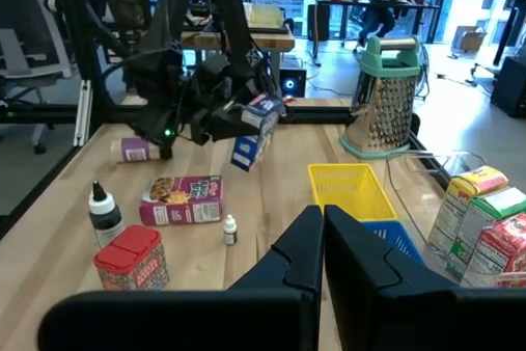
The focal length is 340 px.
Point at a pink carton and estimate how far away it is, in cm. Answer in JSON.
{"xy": [182, 199], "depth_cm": 51.2}
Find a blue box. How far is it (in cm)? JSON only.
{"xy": [265, 108], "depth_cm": 55.4}
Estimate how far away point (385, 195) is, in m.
0.518
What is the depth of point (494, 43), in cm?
436.0
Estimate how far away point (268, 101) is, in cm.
57.5
